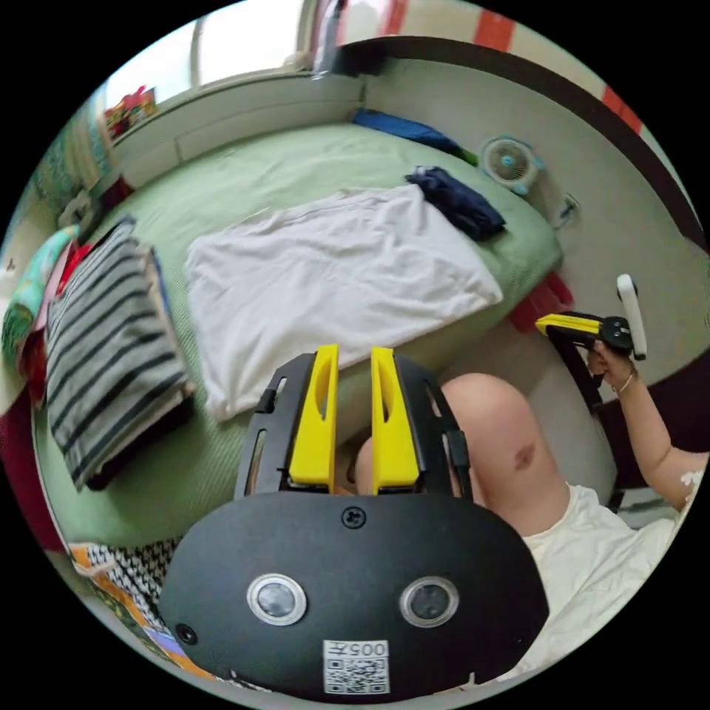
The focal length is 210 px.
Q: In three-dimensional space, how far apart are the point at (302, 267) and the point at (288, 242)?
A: 8.2 cm
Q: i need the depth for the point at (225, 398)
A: 27.8 cm
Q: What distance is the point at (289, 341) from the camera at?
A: 30.7 cm
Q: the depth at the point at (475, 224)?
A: 40.1 cm
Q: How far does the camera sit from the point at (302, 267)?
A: 35.1 cm
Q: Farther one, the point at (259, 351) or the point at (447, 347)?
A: The point at (447, 347)
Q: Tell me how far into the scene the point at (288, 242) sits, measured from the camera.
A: 36.9 cm
